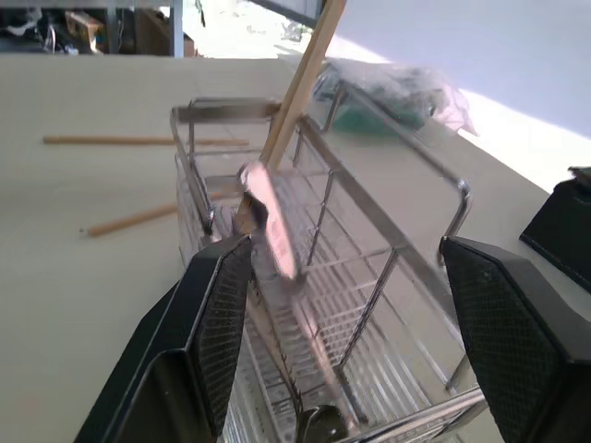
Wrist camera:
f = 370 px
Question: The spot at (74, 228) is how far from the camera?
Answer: 31.3 cm

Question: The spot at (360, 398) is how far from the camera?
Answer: 23.8 cm

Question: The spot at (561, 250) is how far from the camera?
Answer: 37.8 cm

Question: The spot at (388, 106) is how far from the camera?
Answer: 54.4 cm

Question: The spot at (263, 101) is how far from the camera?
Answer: 23.5 cm

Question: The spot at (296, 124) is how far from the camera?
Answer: 24.7 cm

